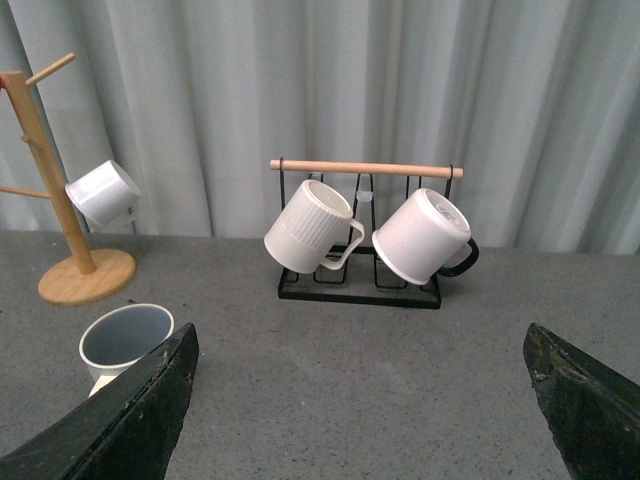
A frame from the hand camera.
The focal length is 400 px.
distance from fingertips to the cup seen at (x=314, y=219)? Answer: about 14.8 in
